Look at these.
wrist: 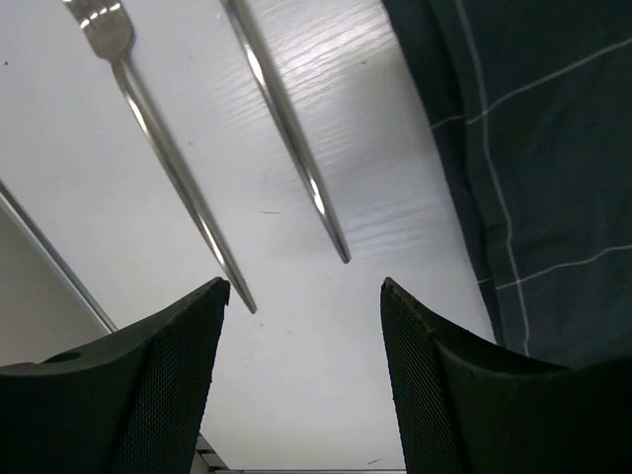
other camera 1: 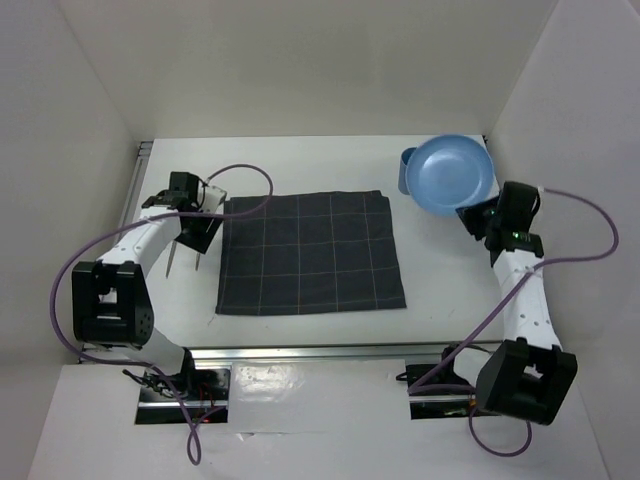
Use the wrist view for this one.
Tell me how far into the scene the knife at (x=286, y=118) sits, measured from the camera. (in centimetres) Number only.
19.1

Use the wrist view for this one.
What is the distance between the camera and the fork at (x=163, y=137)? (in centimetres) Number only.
21.3

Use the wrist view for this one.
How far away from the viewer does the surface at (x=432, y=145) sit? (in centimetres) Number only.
18.1

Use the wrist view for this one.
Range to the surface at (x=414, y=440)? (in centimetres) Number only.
9.8

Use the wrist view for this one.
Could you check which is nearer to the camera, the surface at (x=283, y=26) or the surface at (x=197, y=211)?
surface at (x=283, y=26)

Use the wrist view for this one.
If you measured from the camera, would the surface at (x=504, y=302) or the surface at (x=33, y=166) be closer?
surface at (x=504, y=302)

